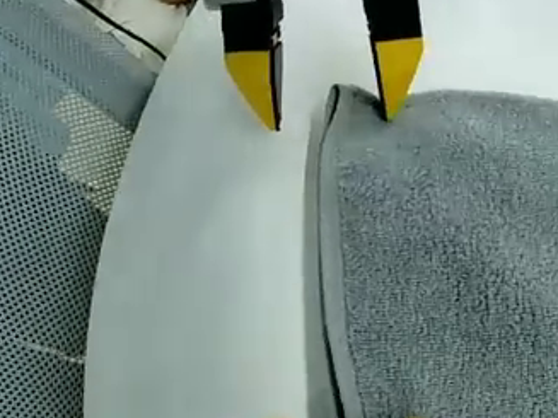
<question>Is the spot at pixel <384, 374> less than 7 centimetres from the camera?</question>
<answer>No.</answer>
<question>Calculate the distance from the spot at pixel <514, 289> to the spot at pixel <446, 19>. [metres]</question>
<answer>0.20</answer>
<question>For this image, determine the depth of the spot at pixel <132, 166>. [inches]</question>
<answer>8</answer>
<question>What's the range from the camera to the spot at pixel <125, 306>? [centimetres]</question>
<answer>16</answer>
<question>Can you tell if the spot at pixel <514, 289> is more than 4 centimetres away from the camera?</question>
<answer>Yes.</answer>
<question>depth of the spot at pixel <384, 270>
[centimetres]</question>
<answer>13</answer>
